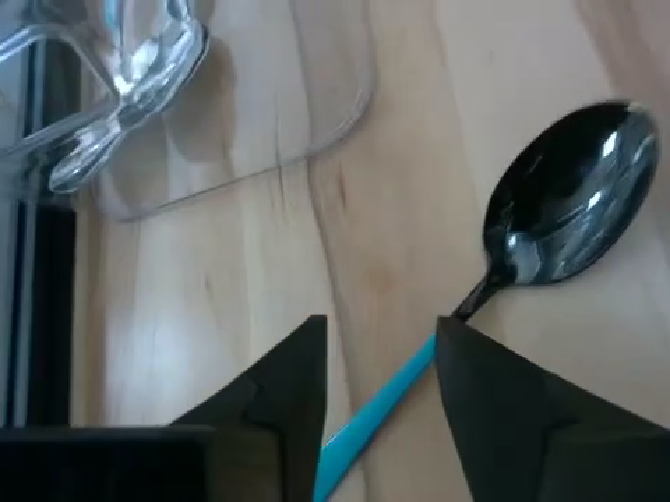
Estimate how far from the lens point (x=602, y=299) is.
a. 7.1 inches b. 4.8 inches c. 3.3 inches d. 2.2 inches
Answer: b
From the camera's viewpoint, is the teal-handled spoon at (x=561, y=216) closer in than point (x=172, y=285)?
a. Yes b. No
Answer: a
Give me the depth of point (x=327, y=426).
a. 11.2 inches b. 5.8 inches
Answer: b
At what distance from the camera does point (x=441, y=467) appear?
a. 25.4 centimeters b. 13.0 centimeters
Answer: b
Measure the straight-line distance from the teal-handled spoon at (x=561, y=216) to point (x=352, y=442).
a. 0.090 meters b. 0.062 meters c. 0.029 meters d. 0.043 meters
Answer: a
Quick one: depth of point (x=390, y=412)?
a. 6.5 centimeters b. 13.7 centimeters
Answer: b
